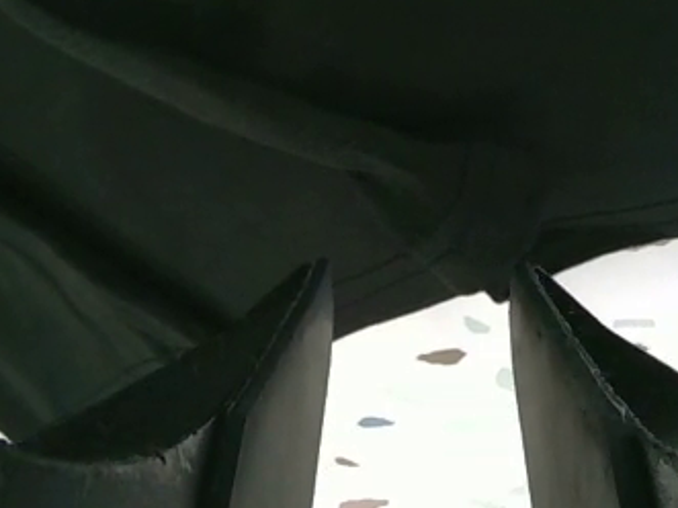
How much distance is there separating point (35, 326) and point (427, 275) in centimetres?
10.5

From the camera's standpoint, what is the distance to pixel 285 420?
104 millimetres

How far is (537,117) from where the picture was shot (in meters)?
0.15

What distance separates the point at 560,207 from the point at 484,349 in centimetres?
6.2

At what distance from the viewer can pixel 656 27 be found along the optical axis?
135 millimetres

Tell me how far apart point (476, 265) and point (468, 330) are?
5.0cm

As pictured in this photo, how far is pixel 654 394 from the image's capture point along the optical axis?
0.08 metres

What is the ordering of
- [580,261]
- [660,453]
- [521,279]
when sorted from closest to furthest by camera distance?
[660,453] → [521,279] → [580,261]

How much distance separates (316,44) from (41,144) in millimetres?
66

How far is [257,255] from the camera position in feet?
0.64

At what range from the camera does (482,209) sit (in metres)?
0.16

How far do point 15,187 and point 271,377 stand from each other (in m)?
0.11

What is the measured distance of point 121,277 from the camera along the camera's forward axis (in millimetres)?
203

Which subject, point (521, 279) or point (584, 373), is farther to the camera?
point (521, 279)

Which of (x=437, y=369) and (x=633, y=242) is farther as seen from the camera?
(x=437, y=369)

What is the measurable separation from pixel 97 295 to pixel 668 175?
137 millimetres

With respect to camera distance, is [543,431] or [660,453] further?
[543,431]

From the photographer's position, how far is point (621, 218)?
0.17 meters

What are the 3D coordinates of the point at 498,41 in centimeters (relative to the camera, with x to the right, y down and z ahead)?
(2.9, -3.8, 14.1)

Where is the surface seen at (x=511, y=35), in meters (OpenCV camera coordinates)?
(0.031, -0.039, 0.140)

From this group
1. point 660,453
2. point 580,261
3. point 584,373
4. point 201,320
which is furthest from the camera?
point 201,320

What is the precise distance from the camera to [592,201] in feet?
0.54

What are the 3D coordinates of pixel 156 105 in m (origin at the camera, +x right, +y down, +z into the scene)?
(-0.036, -0.030, 0.163)
